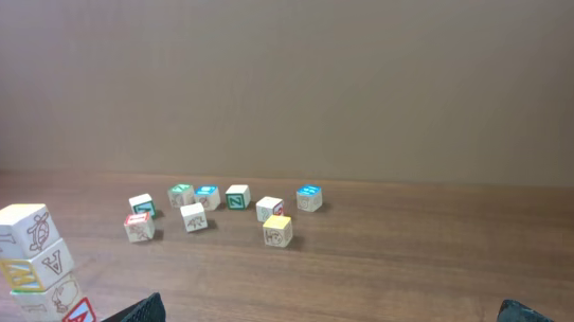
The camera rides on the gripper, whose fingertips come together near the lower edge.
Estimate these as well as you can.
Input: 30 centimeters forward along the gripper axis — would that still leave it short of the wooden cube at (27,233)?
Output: Nope.
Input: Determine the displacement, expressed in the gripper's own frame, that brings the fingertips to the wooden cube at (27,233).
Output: Left: 22.2 centimeters, down: 6.1 centimeters, forward: 13.8 centimeters.
